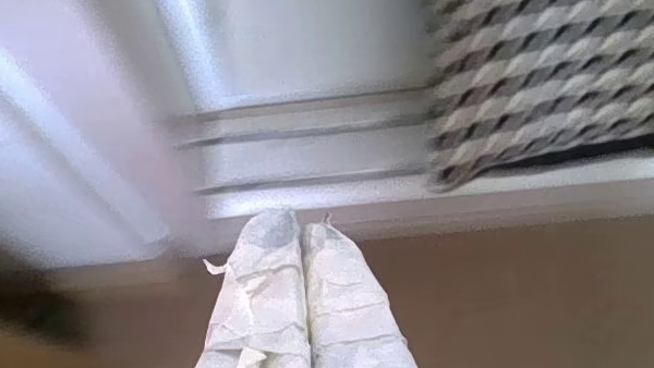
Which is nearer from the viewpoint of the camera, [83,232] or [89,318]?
[83,232]

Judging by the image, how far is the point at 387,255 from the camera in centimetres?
61.4

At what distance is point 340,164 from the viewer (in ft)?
1.86

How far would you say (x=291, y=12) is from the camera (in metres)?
0.60

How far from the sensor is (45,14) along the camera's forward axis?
239 millimetres

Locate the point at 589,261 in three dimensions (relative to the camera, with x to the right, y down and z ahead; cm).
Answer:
(21.3, 6.6, 61.6)

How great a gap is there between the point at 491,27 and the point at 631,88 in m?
0.09

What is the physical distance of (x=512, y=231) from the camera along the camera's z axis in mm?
618

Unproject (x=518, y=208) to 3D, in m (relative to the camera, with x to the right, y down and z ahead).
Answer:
(0.153, 0.022, 0.606)

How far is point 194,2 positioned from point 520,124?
211 millimetres

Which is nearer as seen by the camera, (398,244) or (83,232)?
(83,232)

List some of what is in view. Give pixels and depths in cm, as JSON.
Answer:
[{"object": "patchwork cushion", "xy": [627, 8], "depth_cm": 46.5}]

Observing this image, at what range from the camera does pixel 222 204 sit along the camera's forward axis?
0.55 metres

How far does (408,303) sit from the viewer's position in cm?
60.4

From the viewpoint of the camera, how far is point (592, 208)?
60.2 cm

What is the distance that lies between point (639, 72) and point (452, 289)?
224mm
